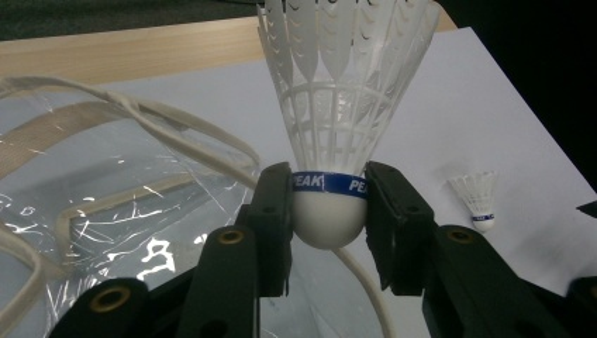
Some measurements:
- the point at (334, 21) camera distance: 72 mm
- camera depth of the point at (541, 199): 472 mm
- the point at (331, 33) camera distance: 73 mm
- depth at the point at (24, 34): 1064 mm
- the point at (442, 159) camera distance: 450 mm
